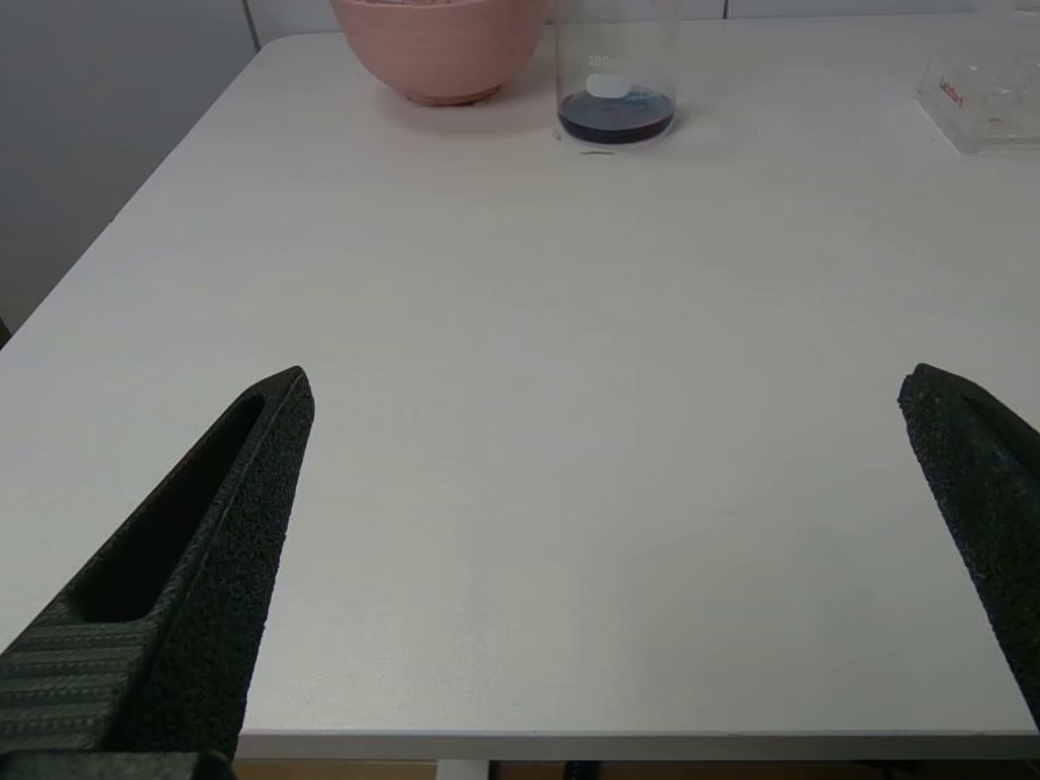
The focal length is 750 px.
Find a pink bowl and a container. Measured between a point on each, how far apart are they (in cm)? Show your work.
Pink bowl: at (445, 50), depth ≈ 46.0 cm
Container: at (625, 114), depth ≈ 45.0 cm
Gap across the image ≈ 11.8 cm
Depth gap = 46.0 - 45.0 = 1.0 cm
Total distance = sqrt(gap across the image^2 + depth gap^2) = sqrt(11.8^2 + 1.0^2) = 11.8 cm
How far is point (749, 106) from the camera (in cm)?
48.3
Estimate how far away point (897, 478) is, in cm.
26.4
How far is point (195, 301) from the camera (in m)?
0.363
